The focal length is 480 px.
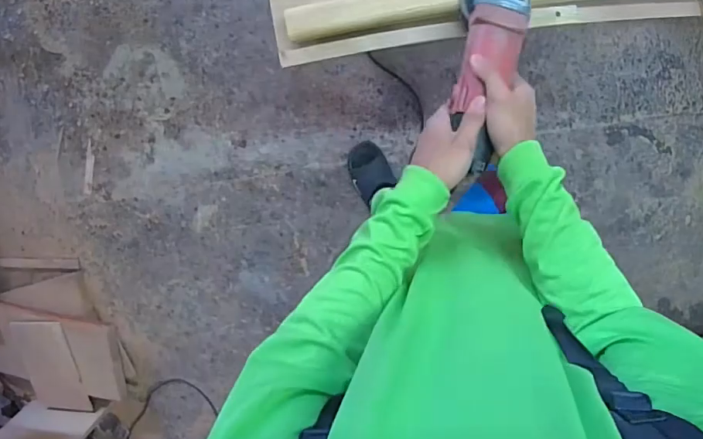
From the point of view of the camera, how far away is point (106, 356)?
1524 mm

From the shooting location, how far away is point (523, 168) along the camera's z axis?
1.538ft

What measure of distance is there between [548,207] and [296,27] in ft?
1.268

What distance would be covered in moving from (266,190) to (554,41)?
40.21 inches

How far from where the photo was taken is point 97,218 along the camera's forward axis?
4.979 feet

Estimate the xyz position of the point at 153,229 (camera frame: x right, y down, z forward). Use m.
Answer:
(-0.671, 0.044, 1.519)

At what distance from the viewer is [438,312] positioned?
15.35 inches

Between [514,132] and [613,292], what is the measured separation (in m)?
0.197

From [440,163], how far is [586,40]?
115.9 cm

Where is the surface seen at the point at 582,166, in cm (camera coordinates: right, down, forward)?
(73.5, -16.1, 138.6)

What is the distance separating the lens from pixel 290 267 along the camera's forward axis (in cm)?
151.2

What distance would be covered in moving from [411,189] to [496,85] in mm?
144

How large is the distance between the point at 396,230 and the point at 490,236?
0.465 ft

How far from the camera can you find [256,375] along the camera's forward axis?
15.91 inches

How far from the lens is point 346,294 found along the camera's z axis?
459 millimetres

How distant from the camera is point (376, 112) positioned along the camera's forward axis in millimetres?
1418

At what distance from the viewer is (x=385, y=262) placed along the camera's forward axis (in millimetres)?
466

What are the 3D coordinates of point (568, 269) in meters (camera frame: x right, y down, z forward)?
(0.209, 0.052, 0.425)
